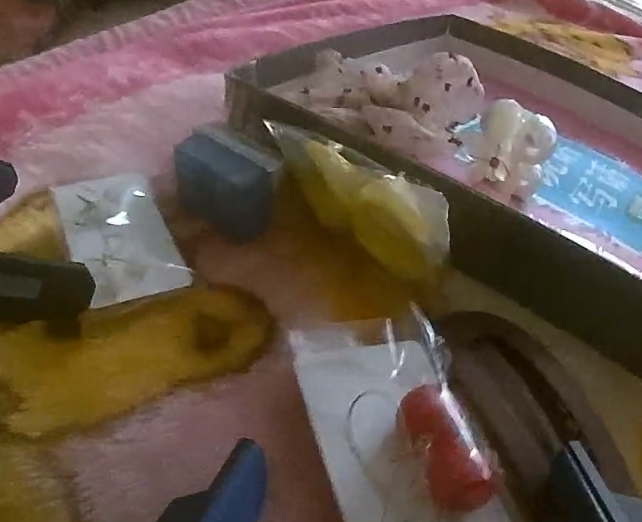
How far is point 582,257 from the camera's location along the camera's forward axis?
0.150m

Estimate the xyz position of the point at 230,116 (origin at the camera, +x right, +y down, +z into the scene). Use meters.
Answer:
(-0.045, -0.070, 0.238)

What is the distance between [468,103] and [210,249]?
145 mm

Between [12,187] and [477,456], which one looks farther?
[12,187]

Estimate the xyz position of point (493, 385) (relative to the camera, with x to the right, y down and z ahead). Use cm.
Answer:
(4.8, 3.4, 13.3)

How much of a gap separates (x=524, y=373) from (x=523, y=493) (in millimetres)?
38

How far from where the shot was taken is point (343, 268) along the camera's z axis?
7.41 inches

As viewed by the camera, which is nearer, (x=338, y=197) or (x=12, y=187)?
(x=338, y=197)

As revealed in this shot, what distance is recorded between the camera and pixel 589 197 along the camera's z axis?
0.238 metres

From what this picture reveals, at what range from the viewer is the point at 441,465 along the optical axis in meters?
0.108

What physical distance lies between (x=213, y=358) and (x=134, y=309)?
37 mm

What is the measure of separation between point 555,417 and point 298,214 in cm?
13.0

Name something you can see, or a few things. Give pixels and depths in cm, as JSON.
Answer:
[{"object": "shallow brown box", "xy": [588, 284], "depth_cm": 15.4}, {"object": "white earring card", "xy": [119, 238], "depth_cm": 17.3}, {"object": "blue box", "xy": [229, 180], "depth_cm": 18.0}, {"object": "red earring card", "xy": [422, 450], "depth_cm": 11.3}]

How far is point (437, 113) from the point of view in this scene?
239mm

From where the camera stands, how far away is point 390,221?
0.520 feet

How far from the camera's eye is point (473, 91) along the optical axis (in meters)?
0.241

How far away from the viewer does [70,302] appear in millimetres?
138

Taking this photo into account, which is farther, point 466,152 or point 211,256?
point 466,152
